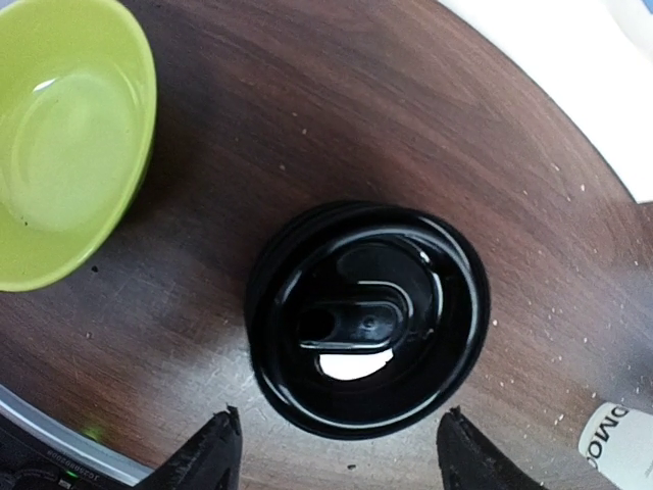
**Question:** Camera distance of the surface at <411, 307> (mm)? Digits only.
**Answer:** 123

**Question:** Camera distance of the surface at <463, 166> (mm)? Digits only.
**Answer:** 178

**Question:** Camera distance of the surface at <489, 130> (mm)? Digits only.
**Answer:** 181

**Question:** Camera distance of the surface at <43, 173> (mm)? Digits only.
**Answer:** 115

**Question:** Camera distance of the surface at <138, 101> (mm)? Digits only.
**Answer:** 118

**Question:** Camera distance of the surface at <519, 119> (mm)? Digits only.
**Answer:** 186

